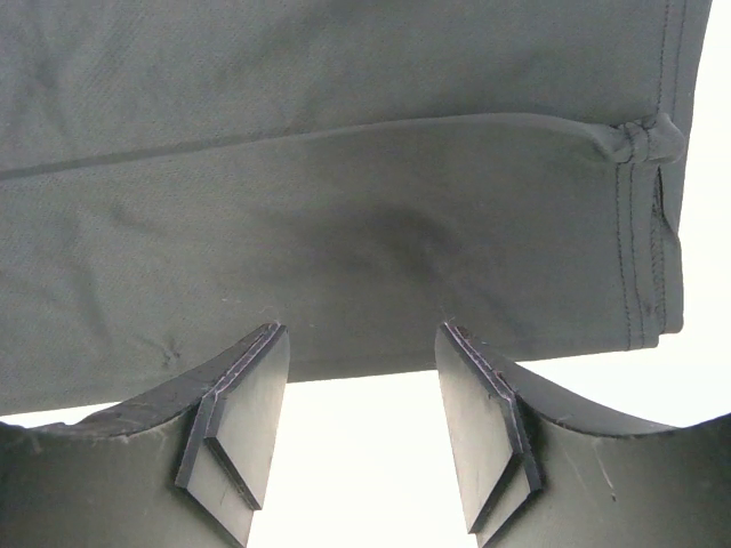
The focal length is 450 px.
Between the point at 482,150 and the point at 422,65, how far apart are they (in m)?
0.045

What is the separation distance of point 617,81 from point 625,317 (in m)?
0.114

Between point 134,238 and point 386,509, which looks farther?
point 386,509

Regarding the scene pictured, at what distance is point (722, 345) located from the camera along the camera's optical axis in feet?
0.789

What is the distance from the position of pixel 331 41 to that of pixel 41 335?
0.185 meters

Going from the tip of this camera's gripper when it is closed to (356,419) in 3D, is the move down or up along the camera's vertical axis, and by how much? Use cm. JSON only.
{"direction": "down", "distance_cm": 5.8}

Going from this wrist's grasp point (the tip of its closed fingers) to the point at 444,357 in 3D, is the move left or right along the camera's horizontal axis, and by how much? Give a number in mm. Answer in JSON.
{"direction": "right", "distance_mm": 28}

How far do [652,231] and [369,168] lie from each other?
0.140 meters

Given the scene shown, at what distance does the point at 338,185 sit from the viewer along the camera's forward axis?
0.199 m

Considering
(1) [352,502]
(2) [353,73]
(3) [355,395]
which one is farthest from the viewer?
(1) [352,502]

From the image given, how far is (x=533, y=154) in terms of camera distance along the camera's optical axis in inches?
7.95

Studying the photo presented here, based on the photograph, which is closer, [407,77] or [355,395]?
[407,77]

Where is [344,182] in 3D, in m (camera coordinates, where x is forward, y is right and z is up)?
(0.198, -0.008, 0.040)

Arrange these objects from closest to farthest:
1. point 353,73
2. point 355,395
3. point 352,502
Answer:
point 353,73 < point 355,395 < point 352,502

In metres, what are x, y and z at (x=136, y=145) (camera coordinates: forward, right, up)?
(0.186, -0.095, 0.053)

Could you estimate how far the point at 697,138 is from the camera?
0.206m

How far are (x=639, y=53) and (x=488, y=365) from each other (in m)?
0.174

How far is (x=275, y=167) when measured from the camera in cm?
19.4

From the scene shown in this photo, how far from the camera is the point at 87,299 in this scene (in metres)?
0.204

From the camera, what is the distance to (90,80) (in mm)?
178

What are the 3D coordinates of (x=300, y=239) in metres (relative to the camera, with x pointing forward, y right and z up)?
(0.204, -0.028, 0.015)

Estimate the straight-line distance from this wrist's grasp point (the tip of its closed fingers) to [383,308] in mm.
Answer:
69

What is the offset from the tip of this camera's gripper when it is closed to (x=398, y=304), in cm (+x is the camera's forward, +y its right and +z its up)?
(6.8, 2.0, 0.3)

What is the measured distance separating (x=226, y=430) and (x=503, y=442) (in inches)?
2.03

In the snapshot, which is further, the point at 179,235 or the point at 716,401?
the point at 716,401

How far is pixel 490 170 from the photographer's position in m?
0.202

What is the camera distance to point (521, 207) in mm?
209
